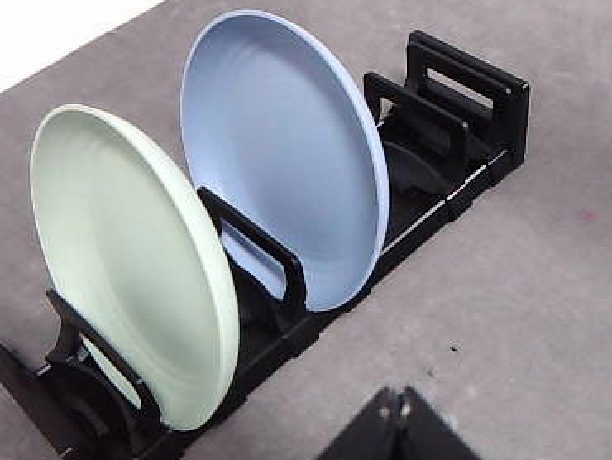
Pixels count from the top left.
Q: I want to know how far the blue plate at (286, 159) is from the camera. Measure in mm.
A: 524 mm
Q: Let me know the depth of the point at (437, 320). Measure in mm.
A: 514 mm
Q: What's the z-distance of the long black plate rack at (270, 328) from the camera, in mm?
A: 510 mm
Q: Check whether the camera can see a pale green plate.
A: yes
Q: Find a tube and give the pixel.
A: no tube visible
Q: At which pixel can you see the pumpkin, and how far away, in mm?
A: pumpkin not visible
